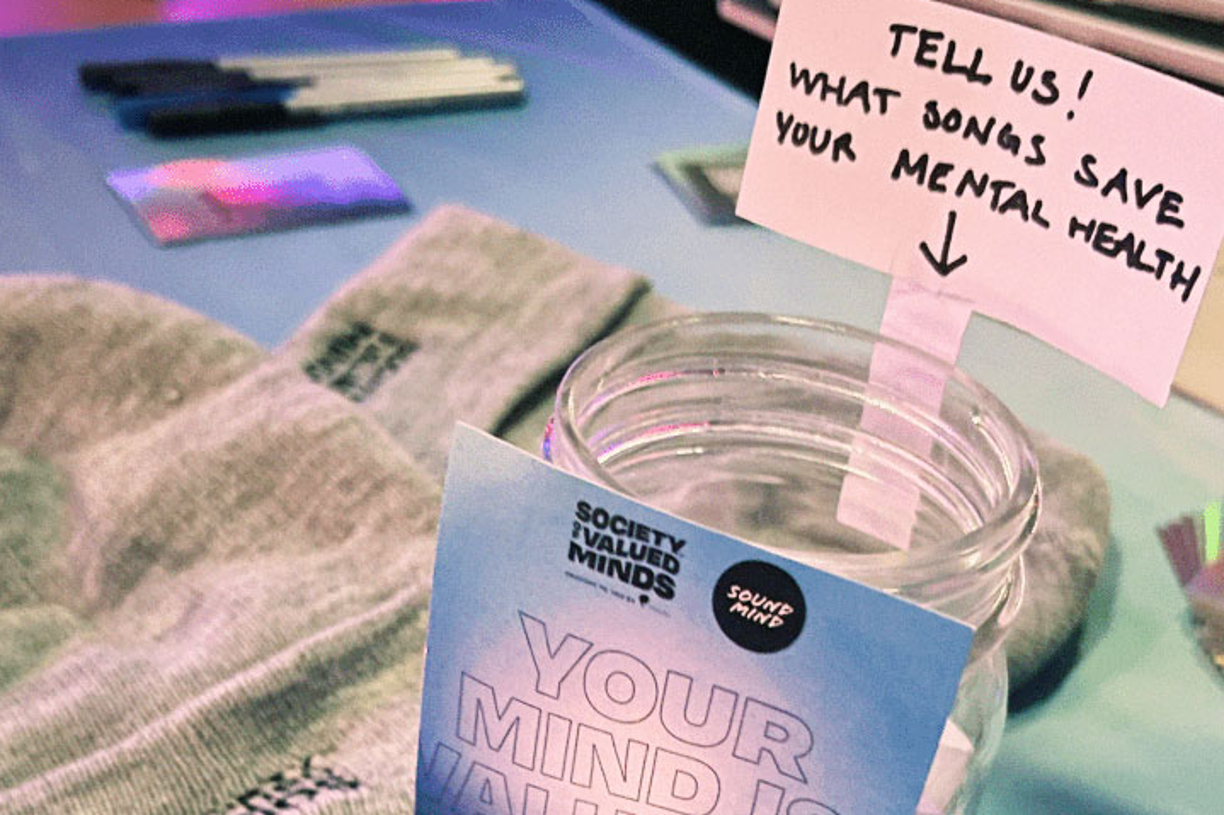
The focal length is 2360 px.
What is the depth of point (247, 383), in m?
0.541
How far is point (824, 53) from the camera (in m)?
0.393
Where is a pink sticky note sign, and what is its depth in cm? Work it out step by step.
Pixel: (998, 170)
Endpoints: (768, 74), (1212, 262)
Size in the image = √((1212 − 768)² + (262 − 74)²) = 482 px
Actual size ≈ 7.8 cm
Depth = focal length × actual size / size in the image = 2360 × 7.8 / 482 = 38.2 cm
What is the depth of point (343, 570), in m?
0.504
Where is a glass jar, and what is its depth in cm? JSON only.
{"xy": [795, 497], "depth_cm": 45.0}
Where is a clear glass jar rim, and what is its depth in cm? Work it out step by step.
Pixel: (863, 393)
Endpoints: (594, 342), (1037, 499)
Size in the image = √((1037 − 594)² + (499 − 342)²) = 470 px
Actual size ≈ 7.9 cm
Depth = focal length × actual size / size in the image = 2360 × 7.9 / 470 = 39.7 cm
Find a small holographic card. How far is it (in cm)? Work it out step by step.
Pixel: (256, 193)
Endpoints: (123, 199), (399, 186)
Size in the image = √((399 − 123)² + (199 − 186)²) = 276 px
Actual size ≈ 8.4 cm
Depth = focal length × actual size / size in the image = 2360 × 8.4 / 276 = 71.8 cm
